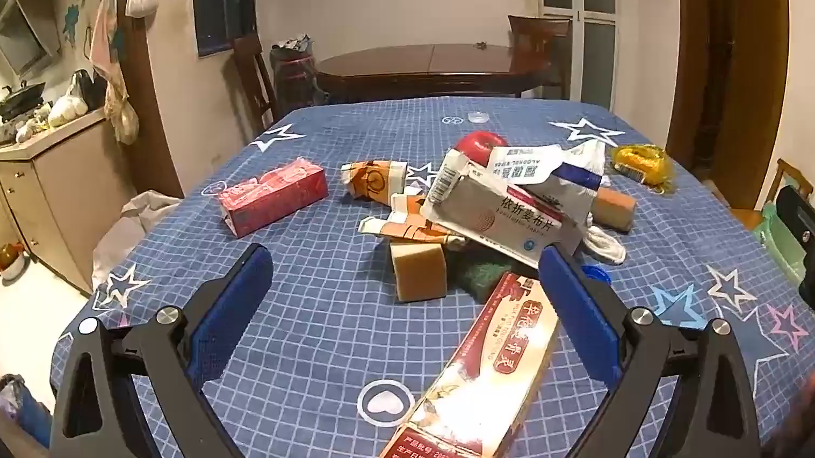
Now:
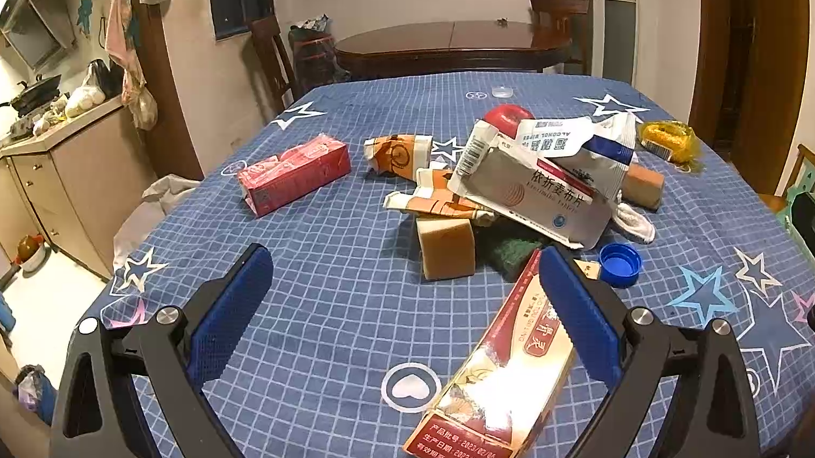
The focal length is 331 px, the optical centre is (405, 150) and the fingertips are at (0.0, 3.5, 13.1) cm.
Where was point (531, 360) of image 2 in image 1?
[500, 377]
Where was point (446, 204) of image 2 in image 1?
[419, 229]
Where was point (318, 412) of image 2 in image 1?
[297, 425]
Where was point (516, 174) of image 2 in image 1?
[486, 201]
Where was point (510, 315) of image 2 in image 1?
[479, 335]
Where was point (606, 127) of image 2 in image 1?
[576, 154]
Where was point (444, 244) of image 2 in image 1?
[417, 267]
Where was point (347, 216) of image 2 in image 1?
[324, 239]
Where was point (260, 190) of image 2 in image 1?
[239, 212]
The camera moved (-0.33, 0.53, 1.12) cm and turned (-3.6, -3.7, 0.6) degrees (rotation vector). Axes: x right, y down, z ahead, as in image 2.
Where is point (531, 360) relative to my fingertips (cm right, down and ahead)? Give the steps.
In image 1: (500, 377)
Lens distortion: too large to triangulate
Estimated depth ≈ 14.8 cm
Right of the camera ≈ 7.0 cm
Down from the camera ≈ 11.7 cm
From the fingertips = (right, down, depth) - fingertips = (7.0, 11.7, 14.8) - (0.0, 3.5, 13.1) = (7.0, 8.2, 1.7) cm
Would closing now pinch that exact spot? no
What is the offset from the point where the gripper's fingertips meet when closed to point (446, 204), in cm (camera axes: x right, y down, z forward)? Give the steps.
In image 1: (419, 229)
Lens distortion: small
Without the rotation = (419, 229) rotated by (3.6, 3.7, -0.6) degrees = (441, 207)
Shift in x = 441 - 446 = -5 px, too small to triangulate
Estimated depth ≈ 25.9 cm
Right of the camera = (x - centre x) × depth / focal length = (446 - 405) × 25.9 / 331 = 3.2 cm
Down from the camera = (y - centre y) × depth / focal length = (204 - 150) × 25.9 / 331 = 4.2 cm
From the fingertips = (right, down, depth) - fingertips = (3.2, 4.2, 25.9) - (0.0, 3.5, 13.1) = (3.2, 0.7, 12.8) cm
Would closing now pinch that exact spot? no
